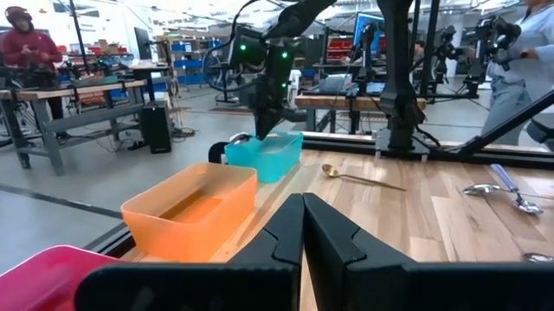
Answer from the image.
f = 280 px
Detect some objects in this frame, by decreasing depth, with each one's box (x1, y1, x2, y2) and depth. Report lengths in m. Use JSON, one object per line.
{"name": "computer monitor", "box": [134, 28, 152, 60], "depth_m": 4.482}
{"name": "black speaker box", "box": [140, 101, 172, 154], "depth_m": 3.444}
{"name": "gold spoon", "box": [321, 164, 406, 191], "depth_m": 0.610}
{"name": "teal plastic bin", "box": [225, 132, 303, 183], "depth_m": 0.565}
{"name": "blue-handled utensil", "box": [491, 164, 519, 193], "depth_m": 0.536}
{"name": "silver spoon", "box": [462, 184, 554, 200], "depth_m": 0.519}
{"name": "silver spoon", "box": [491, 164, 543, 214], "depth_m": 0.464}
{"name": "orange plastic bin", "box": [121, 163, 257, 263], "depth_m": 0.462}
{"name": "wooden workbench", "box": [211, 150, 554, 311], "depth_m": 0.434}
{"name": "pink plastic bin", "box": [0, 245, 120, 311], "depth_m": 0.286}

